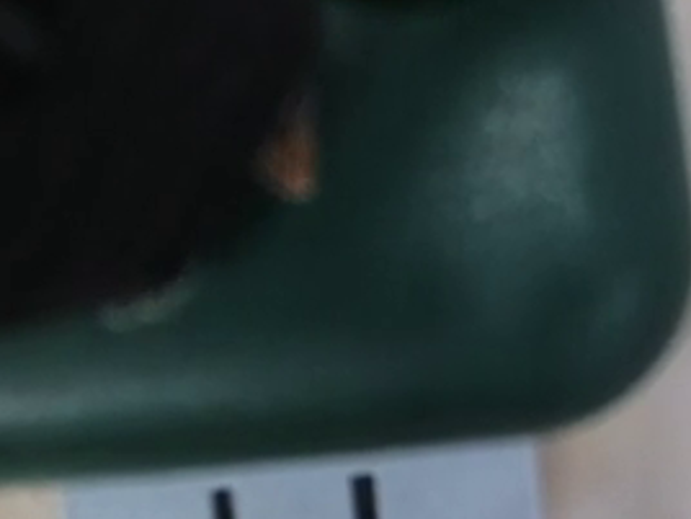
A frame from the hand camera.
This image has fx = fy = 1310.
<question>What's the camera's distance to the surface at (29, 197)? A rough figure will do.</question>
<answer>Around 0.05 m</answer>
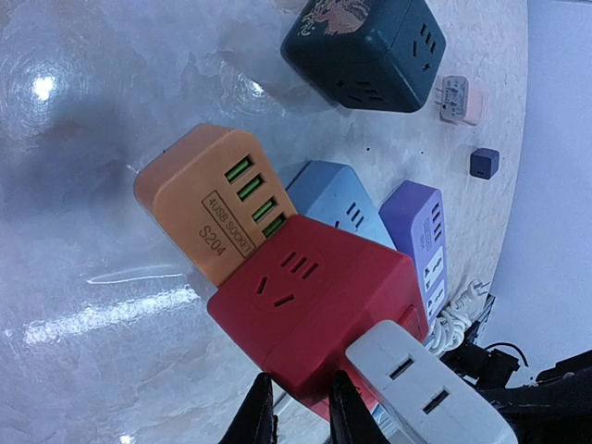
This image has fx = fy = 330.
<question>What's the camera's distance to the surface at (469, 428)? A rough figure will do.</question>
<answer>Around 0.06 m</answer>
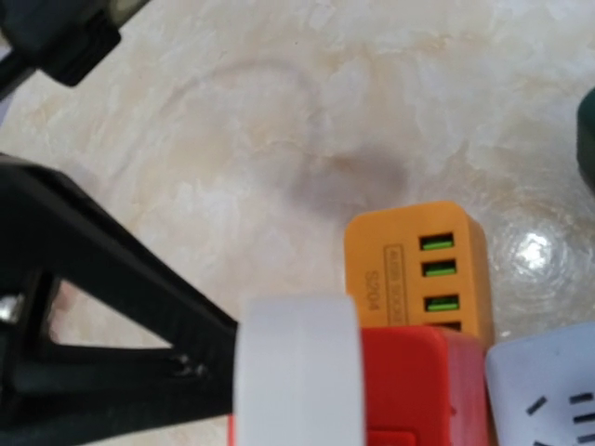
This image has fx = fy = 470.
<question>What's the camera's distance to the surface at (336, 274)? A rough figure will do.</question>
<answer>Around 0.22 m</answer>
